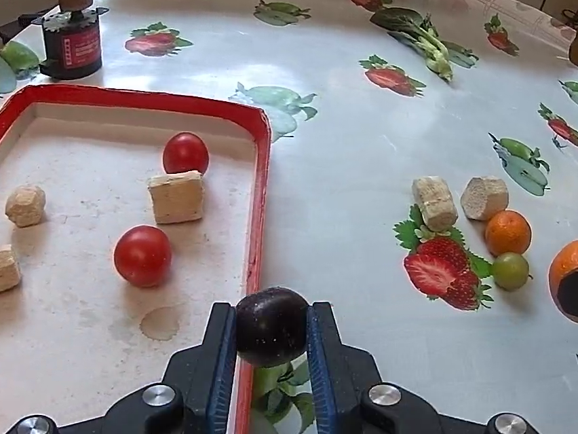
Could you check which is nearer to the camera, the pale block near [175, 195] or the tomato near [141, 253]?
tomato
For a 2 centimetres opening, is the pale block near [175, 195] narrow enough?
nope
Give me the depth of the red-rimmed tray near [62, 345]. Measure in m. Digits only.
0.19
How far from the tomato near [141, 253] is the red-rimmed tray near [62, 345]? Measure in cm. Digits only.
7
